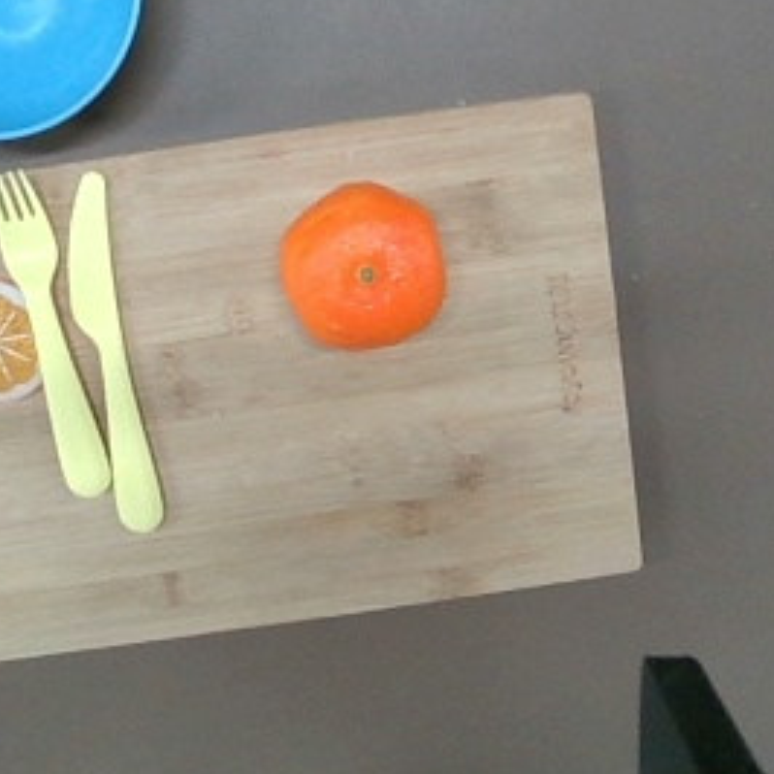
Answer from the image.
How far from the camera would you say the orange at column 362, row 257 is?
The distance between the lens and the orange at column 362, row 257 is 47.4 centimeters.
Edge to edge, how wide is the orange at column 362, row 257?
The orange at column 362, row 257 has a width of 6.8 centimeters.
